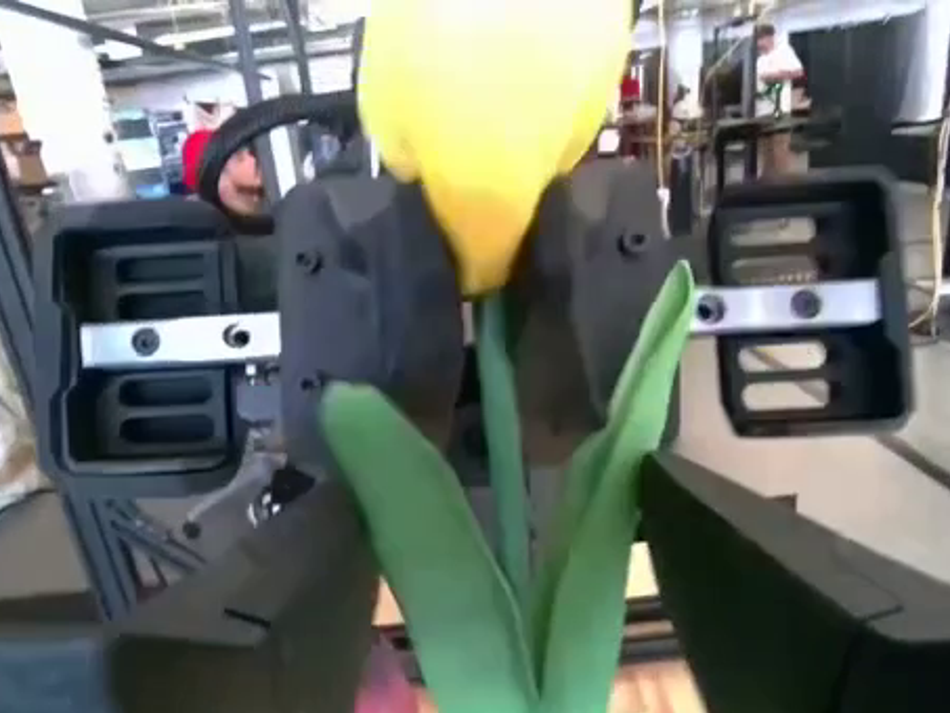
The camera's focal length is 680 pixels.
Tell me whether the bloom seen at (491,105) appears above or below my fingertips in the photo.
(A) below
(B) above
B
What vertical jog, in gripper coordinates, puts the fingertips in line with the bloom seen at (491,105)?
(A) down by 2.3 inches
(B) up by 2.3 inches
B
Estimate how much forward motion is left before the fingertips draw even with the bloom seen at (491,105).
0.3 inches
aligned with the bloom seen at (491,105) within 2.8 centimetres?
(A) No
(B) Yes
A
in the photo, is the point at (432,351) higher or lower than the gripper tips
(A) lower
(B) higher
B
